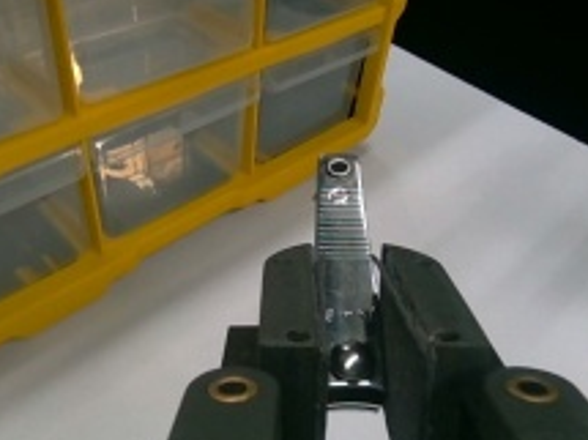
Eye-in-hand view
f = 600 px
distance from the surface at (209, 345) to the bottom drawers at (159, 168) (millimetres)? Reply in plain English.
I'd say 111 mm.

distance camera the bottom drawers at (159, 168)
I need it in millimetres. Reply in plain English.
Depth: 360 mm.

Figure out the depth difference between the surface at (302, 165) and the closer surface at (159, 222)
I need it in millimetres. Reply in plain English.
Approximately 70 mm.

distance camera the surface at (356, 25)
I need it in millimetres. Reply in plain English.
Roughly 419 mm.

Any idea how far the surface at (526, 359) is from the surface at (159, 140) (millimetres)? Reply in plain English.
My estimate is 257 mm.

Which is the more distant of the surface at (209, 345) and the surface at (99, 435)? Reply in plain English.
Farther: the surface at (209, 345)

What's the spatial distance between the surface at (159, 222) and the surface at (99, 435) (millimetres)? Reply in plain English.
My estimate is 139 mm.

